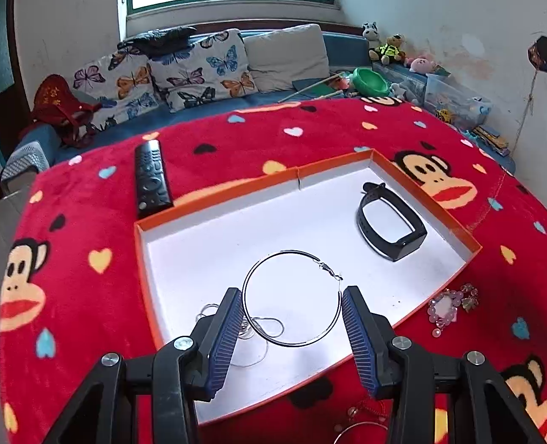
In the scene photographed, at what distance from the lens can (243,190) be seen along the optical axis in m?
0.27

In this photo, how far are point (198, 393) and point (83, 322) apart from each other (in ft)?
0.64

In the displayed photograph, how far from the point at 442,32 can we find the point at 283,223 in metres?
2.09

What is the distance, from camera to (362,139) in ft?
1.30

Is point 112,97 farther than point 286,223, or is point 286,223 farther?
point 112,97

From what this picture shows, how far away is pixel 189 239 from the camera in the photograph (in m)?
0.25

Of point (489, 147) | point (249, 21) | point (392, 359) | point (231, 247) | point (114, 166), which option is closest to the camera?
point (392, 359)

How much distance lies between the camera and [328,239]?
250mm

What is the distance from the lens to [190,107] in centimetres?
128.4

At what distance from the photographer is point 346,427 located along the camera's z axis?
0.14 metres

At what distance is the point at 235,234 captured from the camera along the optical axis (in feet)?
0.84

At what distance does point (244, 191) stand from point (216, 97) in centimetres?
128.0

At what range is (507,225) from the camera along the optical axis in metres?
0.27

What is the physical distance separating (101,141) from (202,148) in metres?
1.10

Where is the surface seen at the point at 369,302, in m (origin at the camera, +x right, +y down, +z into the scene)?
(0.080, 0.068, 0.204)

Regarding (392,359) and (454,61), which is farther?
(454,61)

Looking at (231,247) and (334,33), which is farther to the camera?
(334,33)

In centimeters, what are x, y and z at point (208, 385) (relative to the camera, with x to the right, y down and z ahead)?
(-2.1, 5.0, 6.8)

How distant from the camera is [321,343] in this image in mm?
182

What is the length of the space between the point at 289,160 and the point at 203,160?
0.12 m

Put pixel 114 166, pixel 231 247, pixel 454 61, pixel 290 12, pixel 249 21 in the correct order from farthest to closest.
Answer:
1. pixel 290 12
2. pixel 249 21
3. pixel 454 61
4. pixel 114 166
5. pixel 231 247

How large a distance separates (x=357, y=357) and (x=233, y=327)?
0.171 ft

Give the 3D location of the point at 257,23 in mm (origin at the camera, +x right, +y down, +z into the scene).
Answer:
(-156, -1502, 1560)
